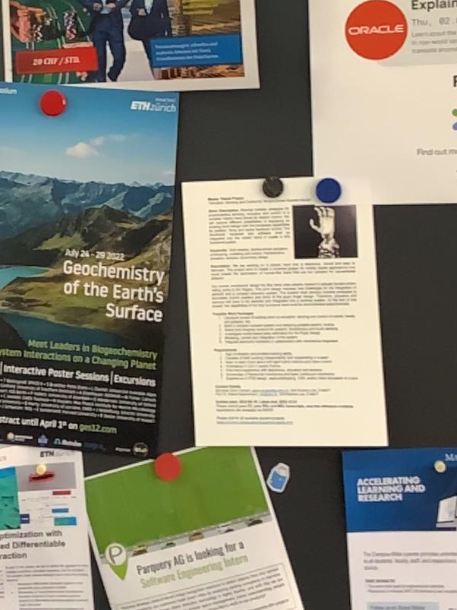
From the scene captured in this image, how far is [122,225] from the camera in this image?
4.49 ft

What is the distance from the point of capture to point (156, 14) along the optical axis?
130cm

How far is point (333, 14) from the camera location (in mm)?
1318

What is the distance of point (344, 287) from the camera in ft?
4.47

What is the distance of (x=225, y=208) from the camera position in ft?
4.45

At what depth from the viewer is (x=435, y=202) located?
134 centimetres

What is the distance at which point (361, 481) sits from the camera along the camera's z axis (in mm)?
1388

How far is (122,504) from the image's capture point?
4.62ft

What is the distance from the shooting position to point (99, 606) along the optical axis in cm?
142
